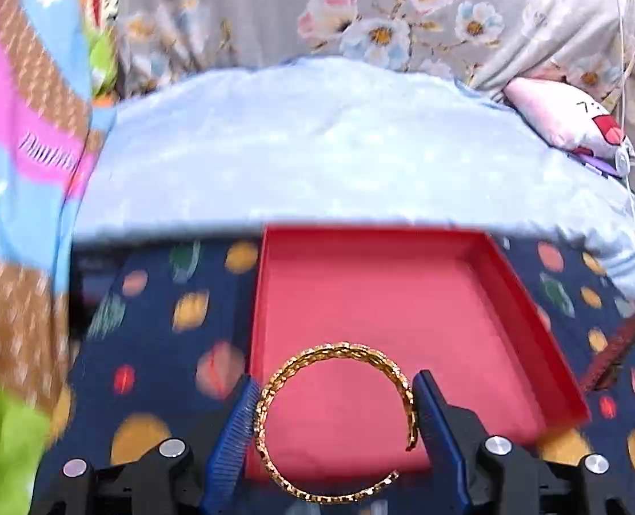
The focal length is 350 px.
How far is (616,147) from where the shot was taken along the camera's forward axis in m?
0.756

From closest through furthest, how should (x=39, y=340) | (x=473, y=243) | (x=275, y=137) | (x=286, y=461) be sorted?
(x=286, y=461) < (x=39, y=340) < (x=473, y=243) < (x=275, y=137)

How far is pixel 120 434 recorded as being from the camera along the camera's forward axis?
0.705 feet

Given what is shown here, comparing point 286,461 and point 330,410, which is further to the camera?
point 330,410

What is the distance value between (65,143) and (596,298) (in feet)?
2.666

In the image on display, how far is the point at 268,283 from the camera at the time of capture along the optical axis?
35.0 centimetres

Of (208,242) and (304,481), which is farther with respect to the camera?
(208,242)

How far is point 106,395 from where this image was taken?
0.789 feet

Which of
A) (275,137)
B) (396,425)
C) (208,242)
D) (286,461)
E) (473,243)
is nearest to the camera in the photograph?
(286,461)

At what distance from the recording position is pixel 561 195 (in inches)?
20.65

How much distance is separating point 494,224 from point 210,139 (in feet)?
1.515

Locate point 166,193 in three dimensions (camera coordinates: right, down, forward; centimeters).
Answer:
(-19.2, -8.3, 41.4)

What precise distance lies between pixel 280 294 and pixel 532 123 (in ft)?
3.241

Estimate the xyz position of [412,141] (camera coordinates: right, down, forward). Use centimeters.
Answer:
(17.5, -22.0, 62.0)

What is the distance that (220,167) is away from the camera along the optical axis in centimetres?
47.7

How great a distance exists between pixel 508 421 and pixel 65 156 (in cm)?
64.4

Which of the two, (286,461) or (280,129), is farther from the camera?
(280,129)

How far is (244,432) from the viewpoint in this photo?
0.098 metres

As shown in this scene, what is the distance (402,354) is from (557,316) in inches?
8.03

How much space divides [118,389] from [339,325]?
0.206 m

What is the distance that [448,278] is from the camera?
1.211ft

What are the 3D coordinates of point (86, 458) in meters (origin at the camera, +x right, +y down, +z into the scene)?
(-0.181, 0.148, 0.192)

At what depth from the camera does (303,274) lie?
0.363 metres
